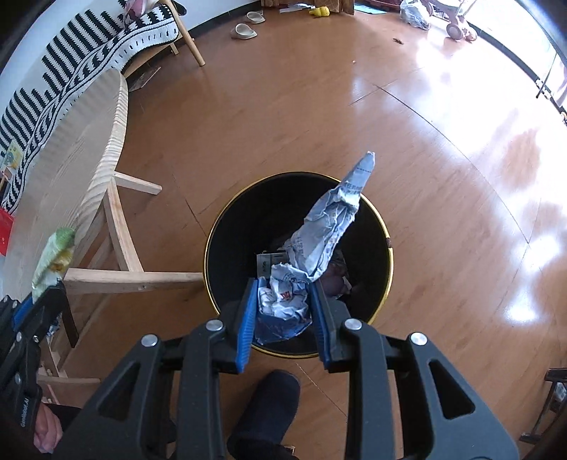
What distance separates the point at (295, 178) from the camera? The depth is 0.288 m.
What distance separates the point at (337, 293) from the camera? The depth is 0.390 m.
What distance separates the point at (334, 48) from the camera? The depth is 0.752 m.
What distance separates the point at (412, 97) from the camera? The depth is 0.596 m.
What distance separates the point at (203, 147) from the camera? The depth is 0.676 m.
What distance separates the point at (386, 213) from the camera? The depth is 0.506 m.
